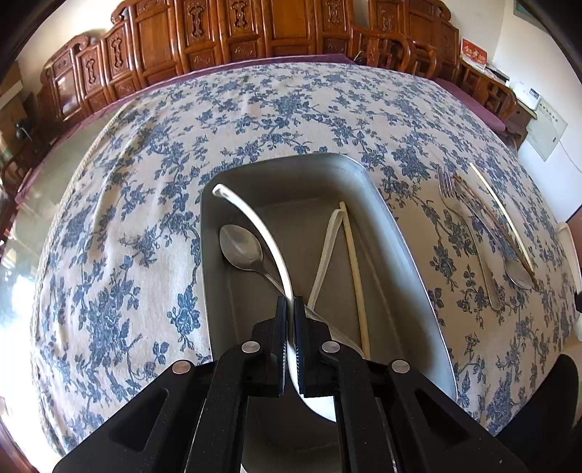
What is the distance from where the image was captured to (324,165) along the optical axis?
17.1 cm

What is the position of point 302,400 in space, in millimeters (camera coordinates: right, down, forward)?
(8, 106, 130)

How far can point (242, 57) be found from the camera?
32.52 inches

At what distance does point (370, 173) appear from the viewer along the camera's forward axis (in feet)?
0.758

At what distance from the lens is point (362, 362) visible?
0.069m

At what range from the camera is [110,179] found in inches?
9.29

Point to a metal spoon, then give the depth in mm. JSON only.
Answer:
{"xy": [242, 247], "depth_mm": 172}

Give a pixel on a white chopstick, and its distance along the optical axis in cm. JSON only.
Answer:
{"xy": [355, 269], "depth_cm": 17.1}

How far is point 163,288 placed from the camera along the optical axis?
0.554 ft

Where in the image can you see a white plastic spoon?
[255, 218]

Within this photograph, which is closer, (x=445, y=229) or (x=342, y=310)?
(x=342, y=310)

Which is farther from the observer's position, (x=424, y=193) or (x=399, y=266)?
(x=424, y=193)

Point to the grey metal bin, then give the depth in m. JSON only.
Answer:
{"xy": [400, 236], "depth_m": 0.129}

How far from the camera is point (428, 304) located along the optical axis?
0.356 feet

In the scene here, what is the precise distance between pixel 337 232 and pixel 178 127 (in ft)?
1.009

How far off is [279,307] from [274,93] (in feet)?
1.272

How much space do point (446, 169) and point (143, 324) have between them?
397 mm

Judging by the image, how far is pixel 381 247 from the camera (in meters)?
0.157

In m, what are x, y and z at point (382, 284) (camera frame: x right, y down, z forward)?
(0.073, 0.029, 0.165)

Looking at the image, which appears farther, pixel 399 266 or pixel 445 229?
pixel 445 229

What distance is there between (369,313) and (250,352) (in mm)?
111
